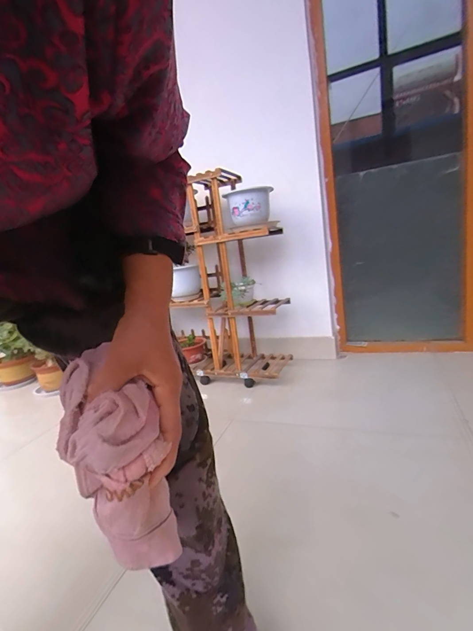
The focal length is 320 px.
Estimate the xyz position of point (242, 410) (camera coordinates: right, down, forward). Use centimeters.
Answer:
(2.9, 46.2, 156.4)

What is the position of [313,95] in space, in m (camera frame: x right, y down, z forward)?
(0.362, -1.036, 1.515)

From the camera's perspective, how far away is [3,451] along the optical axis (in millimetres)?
2076

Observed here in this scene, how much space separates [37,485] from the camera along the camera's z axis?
6.709ft

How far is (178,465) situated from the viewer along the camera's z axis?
387 millimetres

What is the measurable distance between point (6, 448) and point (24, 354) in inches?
24.39

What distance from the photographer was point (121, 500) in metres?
0.23

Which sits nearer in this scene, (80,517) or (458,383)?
(458,383)

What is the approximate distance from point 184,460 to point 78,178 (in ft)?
1.06

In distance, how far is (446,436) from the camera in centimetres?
107.0

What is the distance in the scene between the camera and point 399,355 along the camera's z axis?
1.79m

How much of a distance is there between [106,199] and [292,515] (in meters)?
1.00

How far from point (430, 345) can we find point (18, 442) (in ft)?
8.73

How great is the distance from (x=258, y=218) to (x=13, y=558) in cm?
225.0

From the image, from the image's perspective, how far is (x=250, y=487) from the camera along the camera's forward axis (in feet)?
3.71

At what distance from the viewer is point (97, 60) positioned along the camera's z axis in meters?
0.17

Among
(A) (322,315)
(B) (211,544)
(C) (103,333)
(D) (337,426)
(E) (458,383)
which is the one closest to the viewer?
(C) (103,333)

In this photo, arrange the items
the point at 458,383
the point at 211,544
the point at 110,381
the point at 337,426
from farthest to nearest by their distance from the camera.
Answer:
the point at 458,383
the point at 337,426
the point at 211,544
the point at 110,381

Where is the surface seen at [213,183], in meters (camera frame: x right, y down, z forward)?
(-0.102, -0.591, 1.438)

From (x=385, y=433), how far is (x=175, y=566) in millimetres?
947

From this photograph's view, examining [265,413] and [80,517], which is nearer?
[265,413]

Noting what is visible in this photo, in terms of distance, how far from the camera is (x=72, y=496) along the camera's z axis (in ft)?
6.85
